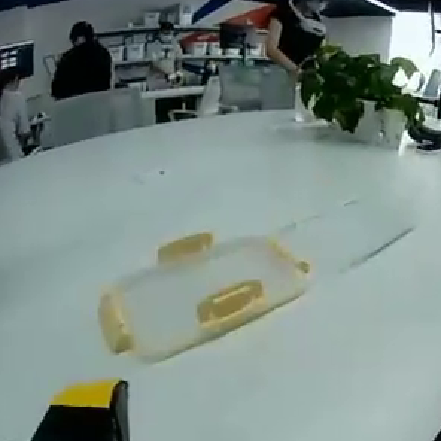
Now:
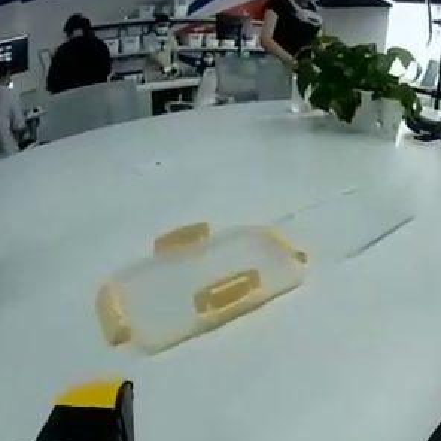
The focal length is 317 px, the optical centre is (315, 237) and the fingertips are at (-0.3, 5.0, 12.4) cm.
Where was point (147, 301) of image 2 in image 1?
[150, 310]
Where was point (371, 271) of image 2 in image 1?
[374, 281]
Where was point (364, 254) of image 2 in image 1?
[367, 263]
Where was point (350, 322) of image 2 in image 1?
[353, 331]
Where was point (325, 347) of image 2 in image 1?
[328, 357]
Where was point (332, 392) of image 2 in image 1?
[335, 401]
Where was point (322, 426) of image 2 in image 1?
[324, 435]
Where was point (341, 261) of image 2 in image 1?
[345, 270]
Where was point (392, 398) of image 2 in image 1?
[395, 406]
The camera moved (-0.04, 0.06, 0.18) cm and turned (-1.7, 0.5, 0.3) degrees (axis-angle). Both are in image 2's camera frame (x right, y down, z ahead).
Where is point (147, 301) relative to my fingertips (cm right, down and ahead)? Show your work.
Same point in image 1: (150, 310)
Lens distortion: too large to triangulate
Estimated depth ≈ 24.7 cm
Right of the camera ≈ -14.7 cm
Down from the camera ≈ 5.6 cm
Offset = (right, down, depth) − fingertips = (-14.7, 5.6, 24.7) − (-0.3, 5.0, 12.4) = (-14.4, 0.6, 12.3) cm
Would the fingertips close on that exact spot? no
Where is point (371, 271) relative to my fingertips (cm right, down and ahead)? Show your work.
Same point in image 1: (374, 281)
Lens distortion: small
With the camera's turn undone = (374, 281) rotated by (1.7, -0.5, -0.3) degrees = (371, 271)
Disparity in x = 371 − 371 = 0 px, too small to triangulate
Estimated depth ≈ 31.6 cm
Right of the camera ≈ 5.7 cm
Down from the camera ≈ 3.5 cm
Offset = (right, down, depth) − fingertips = (5.7, 3.5, 31.6) − (-0.3, 5.0, 12.4) = (6.0, -1.5, 19.2) cm
Would the fingertips close on that exact spot? no
